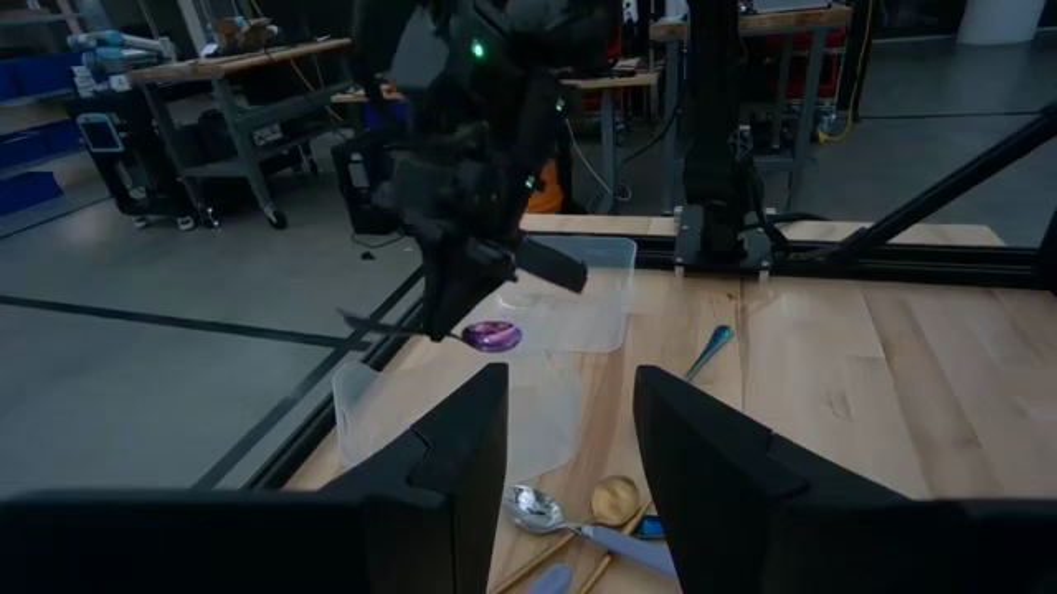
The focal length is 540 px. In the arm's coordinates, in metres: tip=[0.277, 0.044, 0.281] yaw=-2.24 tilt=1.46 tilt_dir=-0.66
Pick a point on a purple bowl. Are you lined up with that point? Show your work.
Purple bowl: at (492, 337)
Spot straight below the gripper: below the picture
Gap right in the picture ≈ -0.061 m
Gap up in the picture ≈ 0.317 m
Picture right, in the arm's axes = (cos(yaw), sin(yaw)) = (cos(-2.24), sin(-2.24)) = (-0.620, -0.784)
Picture up, in the arm's axes = (-sin(yaw), cos(yaw)) = (0.784, -0.620)
Move = gap right × picture right + gap up × picture up = -0.061 × (-0.620, -0.784) + 0.317 × (0.784, -0.620) = (0.286, -0.149) m
New position = tip + move = (0.277, 0.044) + (0.286, -0.149) = (0.563, -0.105) m
Length of the move = √(0.286² + (-0.149)²) = 0.322 m
Lined up (within 0.02 m)? 0.322 ≥ 0.02, so no
